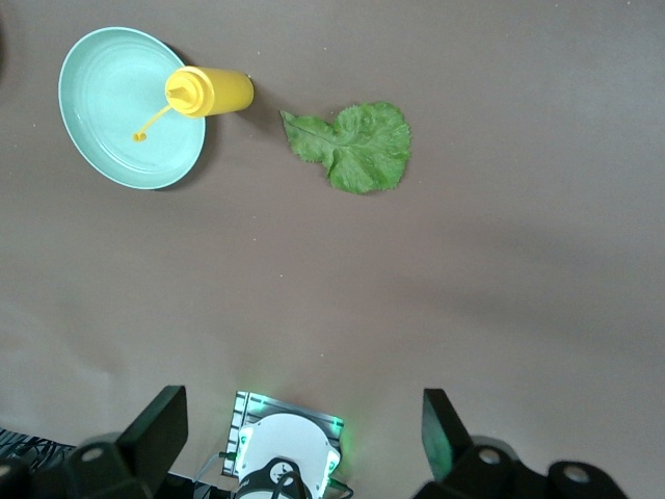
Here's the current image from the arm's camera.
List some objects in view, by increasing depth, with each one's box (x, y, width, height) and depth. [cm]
yellow squeeze bottle: [165, 67, 89, 50]; 37.3 cm
green leaf: [282, 102, 128, 91]; 50.9 cm
turquoise plate: [58, 27, 147, 162]; 52.1 cm

